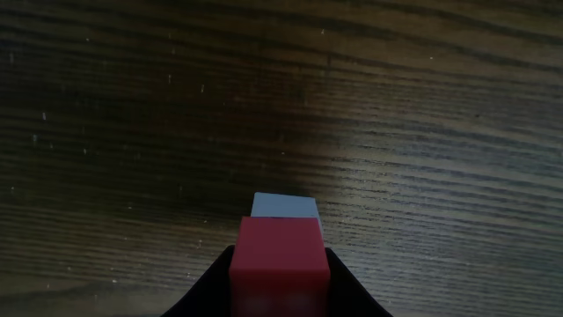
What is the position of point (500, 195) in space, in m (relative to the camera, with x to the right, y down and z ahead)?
(0.097, 0.015, 0.121)

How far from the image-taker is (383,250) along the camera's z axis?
0.129 m

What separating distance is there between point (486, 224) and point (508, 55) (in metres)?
0.070

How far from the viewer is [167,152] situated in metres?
0.117

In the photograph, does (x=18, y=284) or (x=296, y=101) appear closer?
(x=296, y=101)

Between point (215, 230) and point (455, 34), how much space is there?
12.3cm

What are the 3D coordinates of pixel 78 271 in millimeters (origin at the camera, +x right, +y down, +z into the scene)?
(-93, 53, 134)

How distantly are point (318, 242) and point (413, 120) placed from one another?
0.212 feet

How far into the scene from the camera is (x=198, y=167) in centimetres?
11.9

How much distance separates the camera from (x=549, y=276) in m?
0.133

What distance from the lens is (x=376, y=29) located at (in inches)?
4.09

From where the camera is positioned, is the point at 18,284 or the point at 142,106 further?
the point at 18,284

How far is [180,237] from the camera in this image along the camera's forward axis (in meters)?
0.128

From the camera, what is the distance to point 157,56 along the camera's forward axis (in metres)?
0.108

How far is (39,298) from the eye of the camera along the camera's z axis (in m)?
0.139

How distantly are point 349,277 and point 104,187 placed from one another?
10.6cm

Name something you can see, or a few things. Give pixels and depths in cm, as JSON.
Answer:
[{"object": "red cube", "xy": [280, 251], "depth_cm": 8.0}, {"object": "white cube", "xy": [286, 207], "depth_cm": 11.5}]
